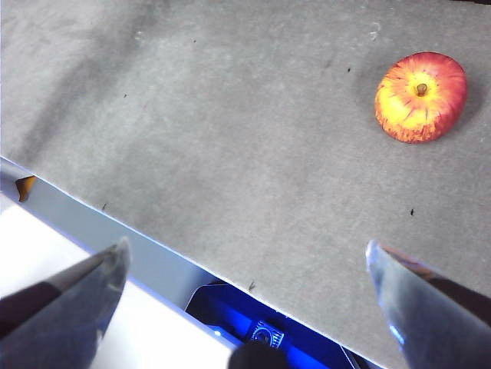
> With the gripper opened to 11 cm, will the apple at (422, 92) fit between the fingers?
Yes.
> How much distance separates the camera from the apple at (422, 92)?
Around 28 cm.
